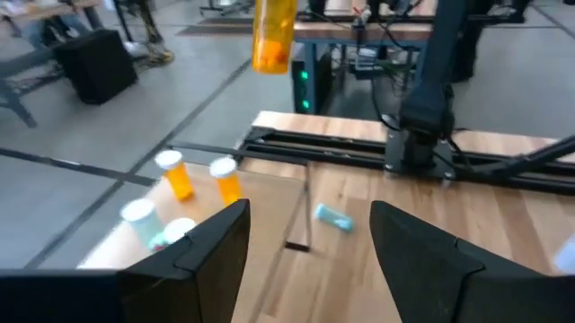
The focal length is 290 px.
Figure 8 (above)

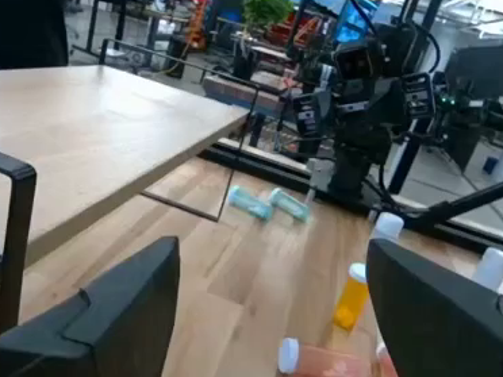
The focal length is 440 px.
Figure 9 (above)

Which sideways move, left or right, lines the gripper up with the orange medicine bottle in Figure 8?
Left.
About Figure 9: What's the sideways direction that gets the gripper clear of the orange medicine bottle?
Left.
